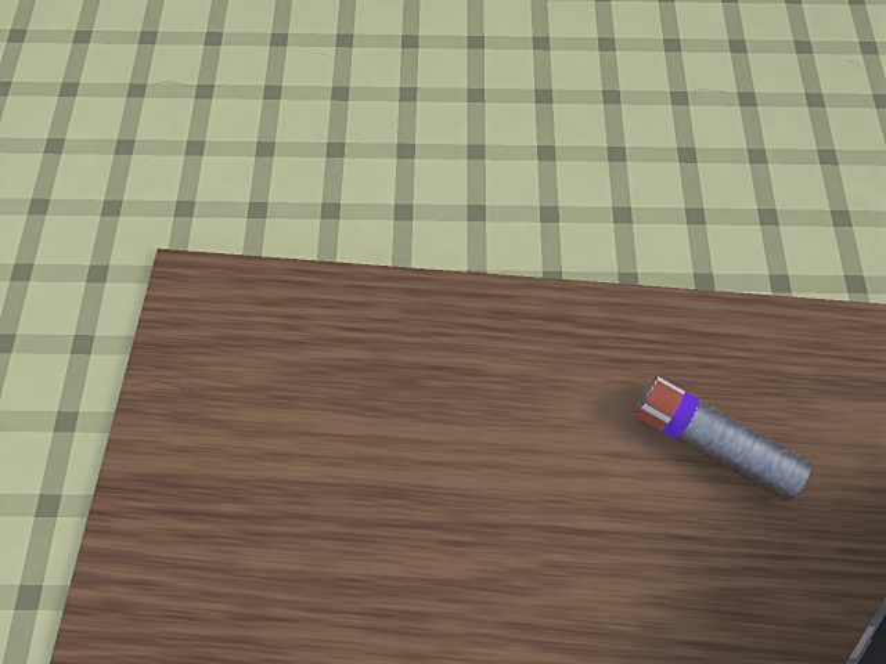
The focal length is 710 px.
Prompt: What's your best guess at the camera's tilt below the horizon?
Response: Approx. 69°.

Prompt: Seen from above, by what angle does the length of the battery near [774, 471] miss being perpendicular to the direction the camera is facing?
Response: Approx. 32°.

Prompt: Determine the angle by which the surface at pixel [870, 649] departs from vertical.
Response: Approx. 0°.

